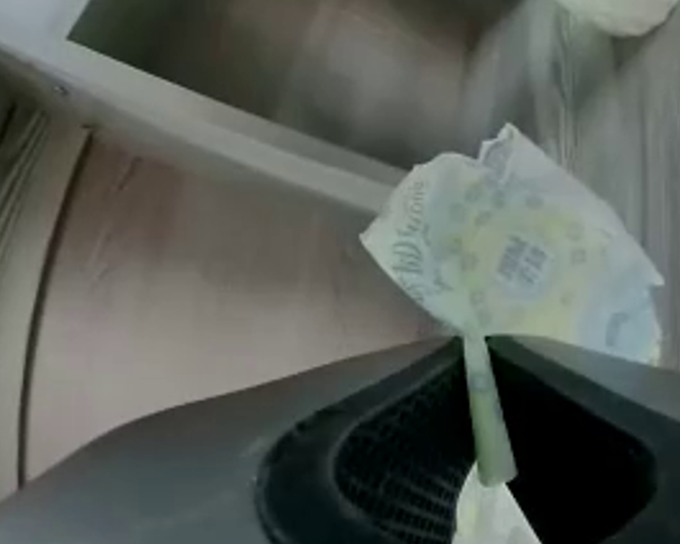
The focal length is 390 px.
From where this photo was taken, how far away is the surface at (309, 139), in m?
0.177
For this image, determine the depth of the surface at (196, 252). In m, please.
0.291
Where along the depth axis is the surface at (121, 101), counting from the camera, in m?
0.162
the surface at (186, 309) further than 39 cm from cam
no
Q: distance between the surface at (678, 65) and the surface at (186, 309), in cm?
35.8
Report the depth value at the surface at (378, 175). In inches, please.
7.4
